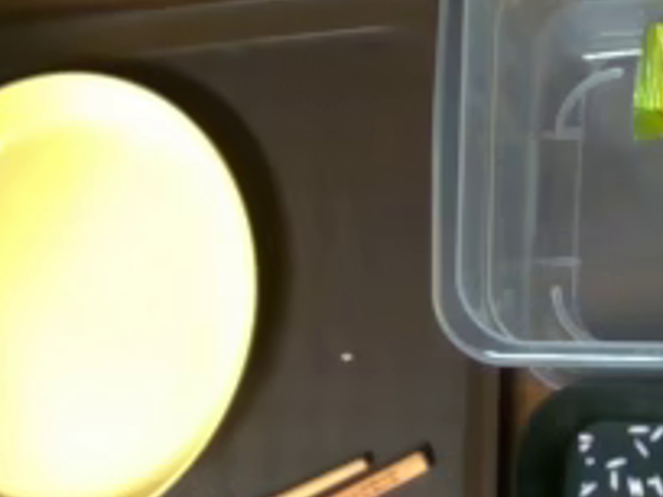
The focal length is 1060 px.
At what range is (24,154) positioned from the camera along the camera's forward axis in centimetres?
44.5

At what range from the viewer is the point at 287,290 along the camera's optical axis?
1.302 ft

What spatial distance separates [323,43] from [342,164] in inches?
1.94

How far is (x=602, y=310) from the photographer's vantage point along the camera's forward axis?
35.2 cm

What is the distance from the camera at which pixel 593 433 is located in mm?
348

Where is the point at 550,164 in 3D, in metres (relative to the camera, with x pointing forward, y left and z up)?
(0.364, -0.076, 0.029)

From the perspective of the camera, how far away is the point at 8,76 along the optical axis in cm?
45.8

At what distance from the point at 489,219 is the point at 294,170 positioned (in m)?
0.138

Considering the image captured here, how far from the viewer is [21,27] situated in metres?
0.463

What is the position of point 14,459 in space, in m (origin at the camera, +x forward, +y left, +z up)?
(0.420, 0.126, -0.085)

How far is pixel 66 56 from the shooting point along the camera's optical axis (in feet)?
1.478

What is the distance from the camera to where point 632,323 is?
1.144 feet

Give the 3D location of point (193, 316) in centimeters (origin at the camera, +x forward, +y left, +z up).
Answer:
(40.5, 5.2, -2.7)

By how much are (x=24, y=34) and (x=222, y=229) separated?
0.134 m

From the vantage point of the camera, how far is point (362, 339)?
15.03 inches

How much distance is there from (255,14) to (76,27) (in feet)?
0.267

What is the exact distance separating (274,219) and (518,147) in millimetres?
113
